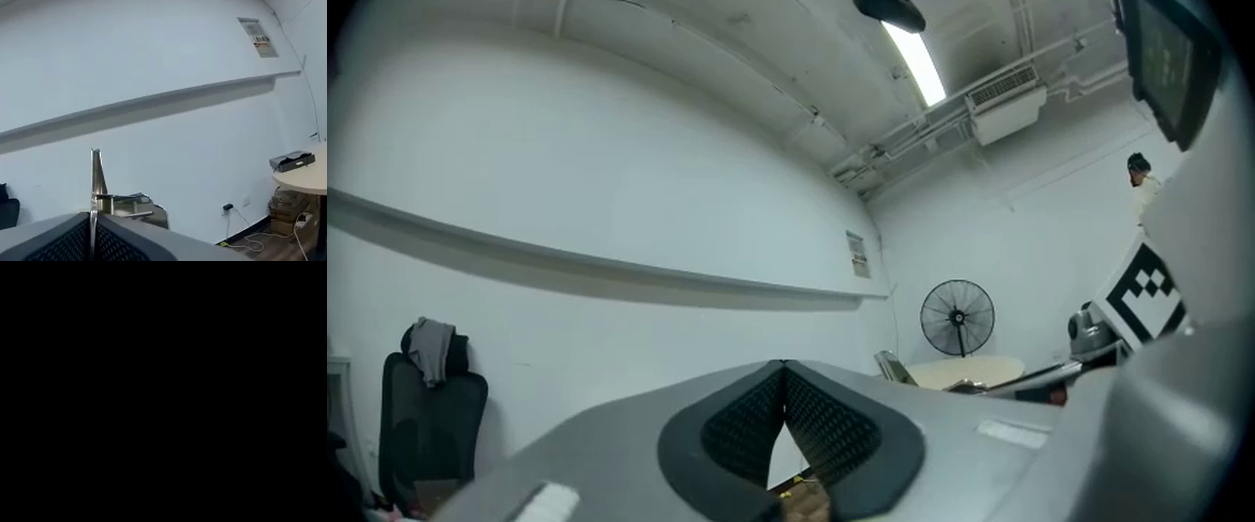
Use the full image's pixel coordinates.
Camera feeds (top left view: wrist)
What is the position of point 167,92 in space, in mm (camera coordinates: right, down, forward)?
(42, -312, 1381)

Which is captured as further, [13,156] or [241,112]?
[241,112]

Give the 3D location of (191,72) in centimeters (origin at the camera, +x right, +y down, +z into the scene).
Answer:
(26.1, -50.5, 147.4)

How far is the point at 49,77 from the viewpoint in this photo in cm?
107.2

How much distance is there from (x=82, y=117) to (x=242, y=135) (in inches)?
62.38

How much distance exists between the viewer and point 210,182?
1.540 m

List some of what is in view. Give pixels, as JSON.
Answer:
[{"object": "strip", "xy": [96, 181]}]

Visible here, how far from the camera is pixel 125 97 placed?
1.239 meters

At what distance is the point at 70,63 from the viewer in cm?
115.1

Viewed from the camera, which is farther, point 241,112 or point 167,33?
point 241,112

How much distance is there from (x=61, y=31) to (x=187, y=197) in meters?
1.918

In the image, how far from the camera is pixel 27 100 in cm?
97.5

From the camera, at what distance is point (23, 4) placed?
3.644 ft

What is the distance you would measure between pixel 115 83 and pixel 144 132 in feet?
1.577

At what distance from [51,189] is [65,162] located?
27.6 centimetres

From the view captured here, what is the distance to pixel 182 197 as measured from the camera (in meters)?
1.427

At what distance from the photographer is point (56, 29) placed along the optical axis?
46.16 inches
